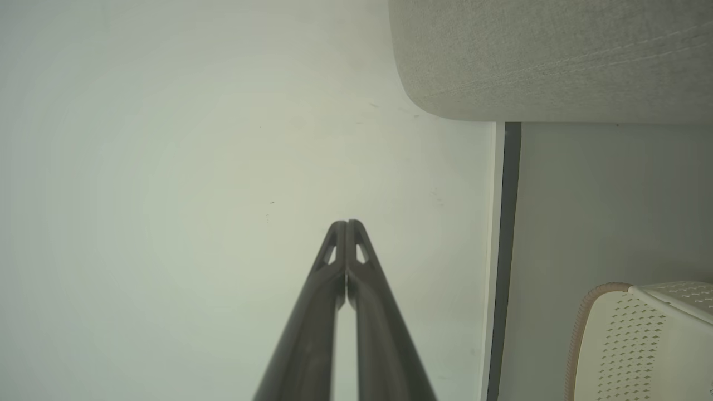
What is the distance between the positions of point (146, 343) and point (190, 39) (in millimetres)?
680

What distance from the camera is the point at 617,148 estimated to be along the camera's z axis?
39.8cm

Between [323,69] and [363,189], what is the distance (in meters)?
0.25

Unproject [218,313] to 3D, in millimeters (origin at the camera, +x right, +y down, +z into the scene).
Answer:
(-325, 270, 630)

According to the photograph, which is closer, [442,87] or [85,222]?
[442,87]

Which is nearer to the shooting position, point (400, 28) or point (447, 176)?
point (400, 28)

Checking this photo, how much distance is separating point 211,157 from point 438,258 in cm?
55.7

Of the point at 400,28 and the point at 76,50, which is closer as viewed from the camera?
the point at 400,28

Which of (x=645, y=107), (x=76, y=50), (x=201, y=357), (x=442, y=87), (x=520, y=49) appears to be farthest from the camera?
(x=201, y=357)

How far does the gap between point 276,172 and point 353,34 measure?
0.31 m

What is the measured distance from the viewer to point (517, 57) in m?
0.19

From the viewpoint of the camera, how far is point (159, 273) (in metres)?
0.59

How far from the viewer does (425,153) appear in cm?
59.6

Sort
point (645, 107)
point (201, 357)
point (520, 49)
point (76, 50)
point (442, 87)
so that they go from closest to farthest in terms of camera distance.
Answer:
point (645, 107)
point (520, 49)
point (442, 87)
point (76, 50)
point (201, 357)

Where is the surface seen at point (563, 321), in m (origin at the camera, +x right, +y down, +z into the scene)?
(0.426, 0.254, 0.548)

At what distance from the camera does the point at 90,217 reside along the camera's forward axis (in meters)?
0.54

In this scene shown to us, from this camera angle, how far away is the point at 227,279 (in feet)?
2.01

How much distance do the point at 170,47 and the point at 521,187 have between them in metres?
0.77

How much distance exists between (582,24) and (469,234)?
0.58m

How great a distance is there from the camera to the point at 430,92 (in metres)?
0.34

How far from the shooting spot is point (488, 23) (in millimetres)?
196

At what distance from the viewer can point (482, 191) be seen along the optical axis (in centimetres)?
63.8

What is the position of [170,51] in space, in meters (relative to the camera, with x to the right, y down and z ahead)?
(-0.341, -0.268, 0.483)
